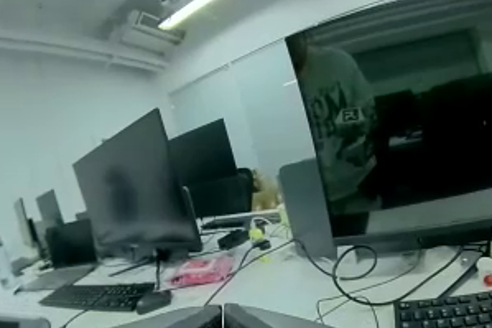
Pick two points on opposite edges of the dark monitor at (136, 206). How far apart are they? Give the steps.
Actual span ≈ 34.8 cm
Edges: (114, 138), (150, 247)
Span in the image = √((150 − 114)² + (247 − 138)²) = 115 px
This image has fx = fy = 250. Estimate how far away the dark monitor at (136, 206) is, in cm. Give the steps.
Distance = focal length × actual span / span in the image = 250 × 34.8 / 115 = 75.7 cm
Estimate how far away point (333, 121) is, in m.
0.36
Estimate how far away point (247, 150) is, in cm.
319.7
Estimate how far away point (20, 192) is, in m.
2.19
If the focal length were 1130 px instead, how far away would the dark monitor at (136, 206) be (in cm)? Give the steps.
Distance = focal length × actual span / span in the image = 1130 × 34.8 / 115 = 341.9 cm
